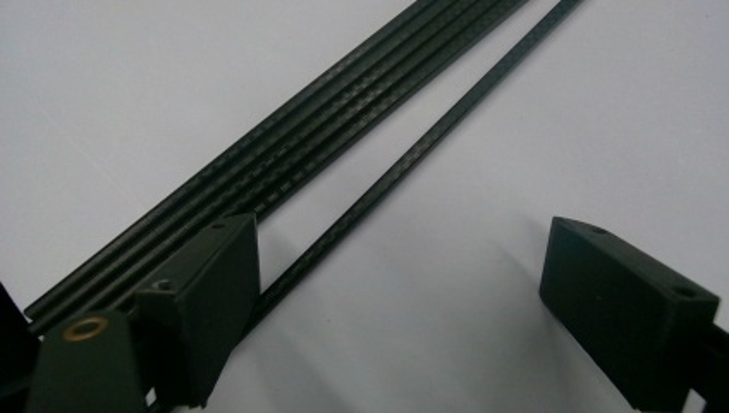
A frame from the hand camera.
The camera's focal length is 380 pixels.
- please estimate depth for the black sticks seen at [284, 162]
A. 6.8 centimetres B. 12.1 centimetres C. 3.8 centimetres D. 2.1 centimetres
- B
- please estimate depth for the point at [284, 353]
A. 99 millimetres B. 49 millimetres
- A
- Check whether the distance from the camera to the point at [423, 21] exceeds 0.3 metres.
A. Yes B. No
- B
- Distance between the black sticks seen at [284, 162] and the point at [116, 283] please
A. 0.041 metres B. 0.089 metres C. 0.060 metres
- C
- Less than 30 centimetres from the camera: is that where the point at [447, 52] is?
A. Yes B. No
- A
